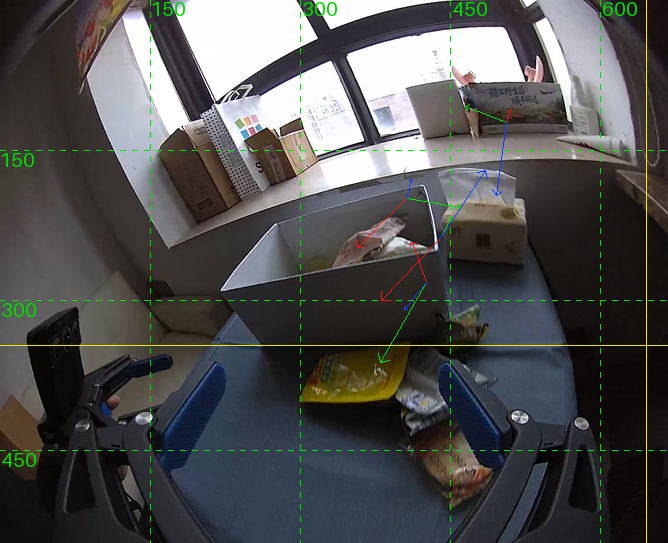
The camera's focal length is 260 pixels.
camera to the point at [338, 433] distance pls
around 24.5 cm

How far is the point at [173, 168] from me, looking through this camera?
around 83.2 cm

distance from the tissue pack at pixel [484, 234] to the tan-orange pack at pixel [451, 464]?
around 30.5 cm

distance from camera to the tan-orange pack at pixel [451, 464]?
around 15.8 cm

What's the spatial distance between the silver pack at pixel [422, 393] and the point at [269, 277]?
around 32.9 cm

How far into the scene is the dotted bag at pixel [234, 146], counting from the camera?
around 77.9 cm

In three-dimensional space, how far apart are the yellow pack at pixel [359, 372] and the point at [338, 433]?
around 7.2 cm

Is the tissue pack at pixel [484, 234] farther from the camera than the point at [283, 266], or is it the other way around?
the point at [283, 266]

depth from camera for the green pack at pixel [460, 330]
around 24.4 cm

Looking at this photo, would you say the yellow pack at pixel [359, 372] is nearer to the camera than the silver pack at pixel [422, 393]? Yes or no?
no

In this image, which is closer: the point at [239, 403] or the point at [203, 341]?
the point at [239, 403]

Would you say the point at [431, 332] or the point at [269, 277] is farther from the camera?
the point at [269, 277]

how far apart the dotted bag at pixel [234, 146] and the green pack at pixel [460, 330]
around 90.9 cm

